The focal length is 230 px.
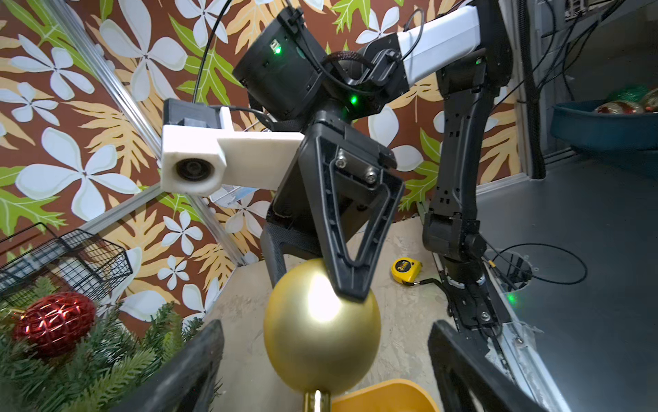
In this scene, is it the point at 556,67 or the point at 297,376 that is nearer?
the point at 297,376

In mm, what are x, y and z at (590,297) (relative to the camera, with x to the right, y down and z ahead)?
(392, 131, 343)

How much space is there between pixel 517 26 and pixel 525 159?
29.0 cm

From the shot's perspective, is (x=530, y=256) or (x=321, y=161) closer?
(x=321, y=161)

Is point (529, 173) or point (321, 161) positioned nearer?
point (321, 161)

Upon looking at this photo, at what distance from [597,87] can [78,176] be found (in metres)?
1.278

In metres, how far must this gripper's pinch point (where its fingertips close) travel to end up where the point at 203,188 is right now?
0.107

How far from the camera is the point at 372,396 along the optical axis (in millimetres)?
314

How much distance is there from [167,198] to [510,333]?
94.0cm

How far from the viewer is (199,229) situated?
855mm

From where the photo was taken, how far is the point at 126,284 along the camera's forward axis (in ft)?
1.997

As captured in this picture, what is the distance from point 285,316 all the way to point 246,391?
50.3 cm

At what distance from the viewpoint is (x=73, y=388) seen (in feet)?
0.697

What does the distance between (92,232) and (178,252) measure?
23.1 centimetres

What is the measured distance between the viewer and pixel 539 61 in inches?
19.02

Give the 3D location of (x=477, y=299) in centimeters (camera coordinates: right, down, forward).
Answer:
(26.0, 15.6, 40.0)

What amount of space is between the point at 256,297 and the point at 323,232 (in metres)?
0.681

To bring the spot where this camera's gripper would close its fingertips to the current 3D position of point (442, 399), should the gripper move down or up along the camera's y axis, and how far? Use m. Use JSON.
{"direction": "down", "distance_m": 0.018}

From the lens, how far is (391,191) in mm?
141

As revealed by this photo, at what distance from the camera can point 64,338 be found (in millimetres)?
213

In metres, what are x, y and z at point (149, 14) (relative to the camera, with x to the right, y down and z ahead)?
(-0.467, -0.465, 0.603)

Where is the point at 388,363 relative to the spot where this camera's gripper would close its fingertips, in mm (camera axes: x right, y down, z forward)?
(104, 204, 298)

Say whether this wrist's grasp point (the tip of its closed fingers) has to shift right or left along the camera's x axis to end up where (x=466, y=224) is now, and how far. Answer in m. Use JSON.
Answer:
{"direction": "right", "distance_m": 0.221}

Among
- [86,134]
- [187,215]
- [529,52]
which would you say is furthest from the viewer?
[187,215]

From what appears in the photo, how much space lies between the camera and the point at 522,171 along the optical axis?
2.025 feet

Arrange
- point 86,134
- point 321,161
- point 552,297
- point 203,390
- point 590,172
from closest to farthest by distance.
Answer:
point 203,390
point 321,161
point 552,297
point 590,172
point 86,134

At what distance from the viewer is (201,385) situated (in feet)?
0.264
